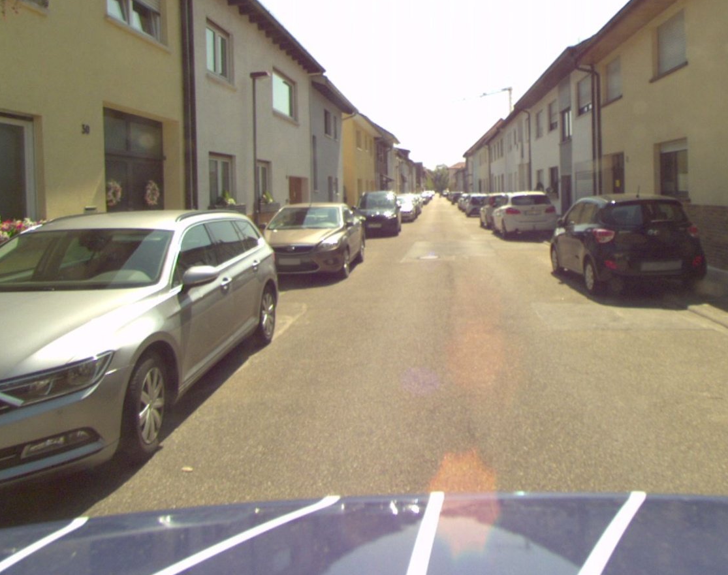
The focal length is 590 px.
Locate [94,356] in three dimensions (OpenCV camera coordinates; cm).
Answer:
(-141, 34, 350)

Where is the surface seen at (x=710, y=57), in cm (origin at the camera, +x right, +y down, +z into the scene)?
(637, -418, 971)

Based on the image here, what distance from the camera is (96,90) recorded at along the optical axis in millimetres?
8416

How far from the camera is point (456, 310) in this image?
8.34 meters

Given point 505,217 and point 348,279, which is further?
point 505,217

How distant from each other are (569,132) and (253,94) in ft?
42.5

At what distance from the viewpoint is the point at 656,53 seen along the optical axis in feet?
40.9

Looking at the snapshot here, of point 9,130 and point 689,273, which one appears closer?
point 9,130

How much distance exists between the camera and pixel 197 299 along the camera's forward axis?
14.7 ft

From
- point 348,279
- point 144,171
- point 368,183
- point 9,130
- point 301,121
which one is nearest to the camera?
point 9,130

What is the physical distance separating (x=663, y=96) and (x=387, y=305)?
8183 millimetres

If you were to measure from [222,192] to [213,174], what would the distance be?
0.58 metres

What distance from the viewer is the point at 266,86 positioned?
15976mm

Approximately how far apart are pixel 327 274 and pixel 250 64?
6.98m

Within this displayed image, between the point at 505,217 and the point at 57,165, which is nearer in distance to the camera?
the point at 57,165

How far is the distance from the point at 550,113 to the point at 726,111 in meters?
16.7

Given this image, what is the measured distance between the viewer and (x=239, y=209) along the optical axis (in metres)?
14.2

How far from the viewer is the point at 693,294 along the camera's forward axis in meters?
8.21

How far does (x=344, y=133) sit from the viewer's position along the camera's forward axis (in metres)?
31.2

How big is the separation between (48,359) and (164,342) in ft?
2.59

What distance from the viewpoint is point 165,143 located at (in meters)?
10.9

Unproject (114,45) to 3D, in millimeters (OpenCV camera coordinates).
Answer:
(-3590, -3556, 8762)

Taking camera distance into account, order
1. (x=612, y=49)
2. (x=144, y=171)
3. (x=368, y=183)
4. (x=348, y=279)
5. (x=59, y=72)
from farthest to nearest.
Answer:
(x=368, y=183) → (x=612, y=49) → (x=348, y=279) → (x=144, y=171) → (x=59, y=72)
